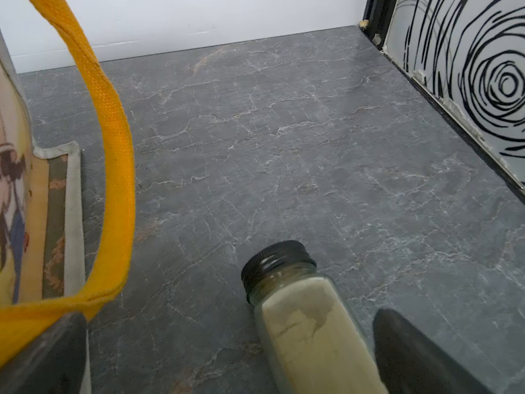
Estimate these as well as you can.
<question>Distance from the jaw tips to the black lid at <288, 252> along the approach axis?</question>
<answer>6.1 cm or so.</answer>
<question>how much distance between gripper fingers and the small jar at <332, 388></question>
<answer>6.3 cm from the fingertips.</answer>
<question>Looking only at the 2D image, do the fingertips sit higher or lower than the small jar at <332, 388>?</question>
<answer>In the 2D image, the fingertips appear higher than the small jar at <332, 388>.</answer>
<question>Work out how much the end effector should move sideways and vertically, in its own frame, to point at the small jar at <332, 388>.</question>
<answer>To line the gripper up with the small jar at <332, 388> in its own frame, it should move 4.1 cm to the right and 4.7 cm down.</answer>
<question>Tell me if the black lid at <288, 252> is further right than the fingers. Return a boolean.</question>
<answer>True</answer>
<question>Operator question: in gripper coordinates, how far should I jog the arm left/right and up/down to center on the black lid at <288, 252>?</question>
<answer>It's 3.0 cm to the right and 2.8 cm down.</answer>
